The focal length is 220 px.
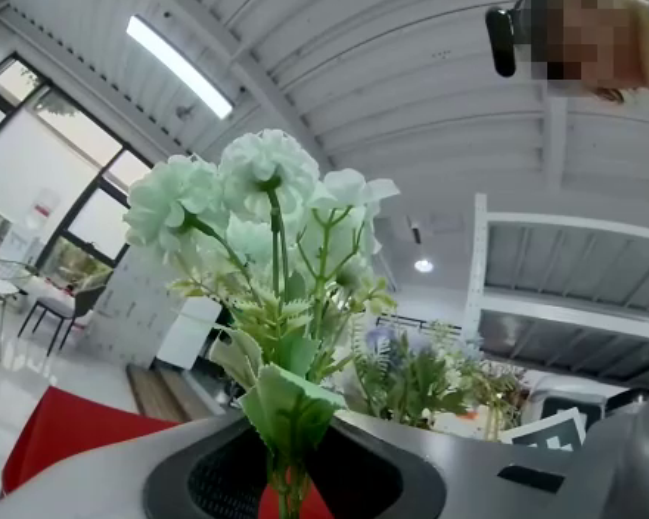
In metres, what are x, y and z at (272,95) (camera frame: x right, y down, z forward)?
(-0.384, -1.408, 1.691)

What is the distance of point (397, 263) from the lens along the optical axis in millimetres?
6205

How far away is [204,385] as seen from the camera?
225.1 cm

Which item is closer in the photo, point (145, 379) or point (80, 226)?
point (145, 379)

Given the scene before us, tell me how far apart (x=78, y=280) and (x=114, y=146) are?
74.60 inches

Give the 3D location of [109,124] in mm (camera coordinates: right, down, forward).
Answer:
(-2769, -2035, 2048)

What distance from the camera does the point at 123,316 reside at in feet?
5.761

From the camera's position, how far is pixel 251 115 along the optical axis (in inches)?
81.45

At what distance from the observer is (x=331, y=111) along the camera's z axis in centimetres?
184.9

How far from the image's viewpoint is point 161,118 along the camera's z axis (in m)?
2.277

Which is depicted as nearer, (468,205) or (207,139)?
(468,205)

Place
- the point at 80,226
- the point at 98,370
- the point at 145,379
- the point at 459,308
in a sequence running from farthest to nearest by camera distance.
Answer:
the point at 459,308, the point at 80,226, the point at 145,379, the point at 98,370

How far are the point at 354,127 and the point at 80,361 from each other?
334.1cm

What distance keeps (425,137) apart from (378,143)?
41.0 centimetres

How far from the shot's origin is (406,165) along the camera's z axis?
6.711ft

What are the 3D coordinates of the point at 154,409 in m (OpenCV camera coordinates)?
(-1.349, 1.180, 1.205)

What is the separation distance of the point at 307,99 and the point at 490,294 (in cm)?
202.8

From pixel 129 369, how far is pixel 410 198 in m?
3.500

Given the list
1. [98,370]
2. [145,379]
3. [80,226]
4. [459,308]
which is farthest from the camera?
[459,308]

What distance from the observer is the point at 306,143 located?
2012mm

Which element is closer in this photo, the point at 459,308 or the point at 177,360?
the point at 177,360

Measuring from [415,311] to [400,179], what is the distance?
174.72 inches

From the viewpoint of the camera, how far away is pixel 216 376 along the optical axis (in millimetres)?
2813
